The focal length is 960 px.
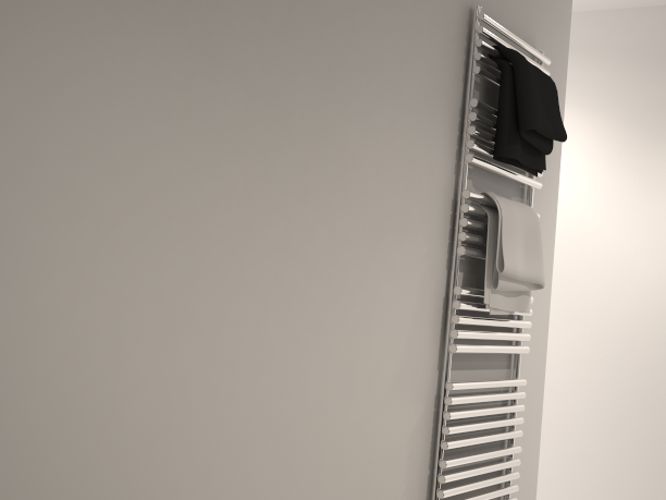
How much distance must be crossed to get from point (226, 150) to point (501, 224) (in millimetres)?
1003

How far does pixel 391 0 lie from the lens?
6.83 ft

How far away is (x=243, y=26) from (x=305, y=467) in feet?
2.81

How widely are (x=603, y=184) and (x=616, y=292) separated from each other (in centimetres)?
47

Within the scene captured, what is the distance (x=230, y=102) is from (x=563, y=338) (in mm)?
2973

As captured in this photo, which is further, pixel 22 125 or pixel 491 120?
pixel 491 120

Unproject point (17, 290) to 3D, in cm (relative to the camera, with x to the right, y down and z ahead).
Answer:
(-43, 5, 130)

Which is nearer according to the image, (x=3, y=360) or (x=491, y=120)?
(x=3, y=360)

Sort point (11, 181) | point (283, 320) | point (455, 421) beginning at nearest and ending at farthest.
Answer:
point (11, 181)
point (283, 320)
point (455, 421)

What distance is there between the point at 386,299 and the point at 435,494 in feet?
1.74

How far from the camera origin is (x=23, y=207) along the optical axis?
4.24 ft

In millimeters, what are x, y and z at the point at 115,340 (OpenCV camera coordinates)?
(-327, 135, 1459)

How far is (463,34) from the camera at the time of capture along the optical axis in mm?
2390

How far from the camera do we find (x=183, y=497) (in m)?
1.62

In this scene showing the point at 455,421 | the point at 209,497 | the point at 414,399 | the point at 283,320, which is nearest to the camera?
the point at 209,497

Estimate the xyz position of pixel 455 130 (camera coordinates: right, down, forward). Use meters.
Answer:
(0.30, -0.30, 2.38)

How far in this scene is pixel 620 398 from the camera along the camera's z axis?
4.15 m

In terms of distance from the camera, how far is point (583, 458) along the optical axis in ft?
13.8

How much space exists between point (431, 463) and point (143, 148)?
123 cm

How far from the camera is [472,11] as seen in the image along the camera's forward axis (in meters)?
2.43

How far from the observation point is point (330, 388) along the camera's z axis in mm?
1972

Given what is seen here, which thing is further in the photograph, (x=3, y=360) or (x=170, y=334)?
(x=170, y=334)

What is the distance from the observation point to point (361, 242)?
2040 millimetres
